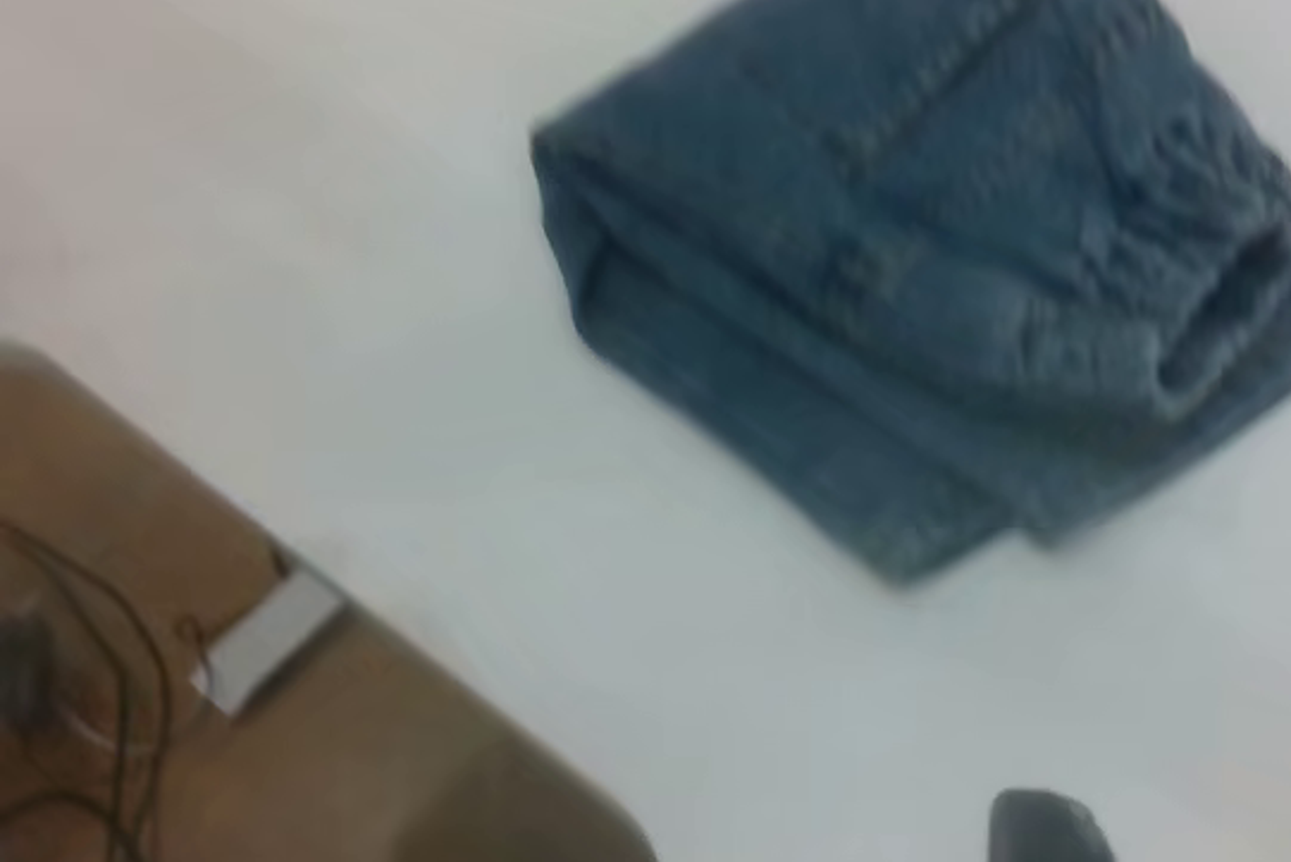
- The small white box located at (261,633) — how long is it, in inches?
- 2.1 in
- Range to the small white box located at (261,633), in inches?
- 19.9 in
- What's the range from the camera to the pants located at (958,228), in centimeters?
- 55.1 cm
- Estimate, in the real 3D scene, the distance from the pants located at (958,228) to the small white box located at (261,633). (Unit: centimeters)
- 29.3 cm
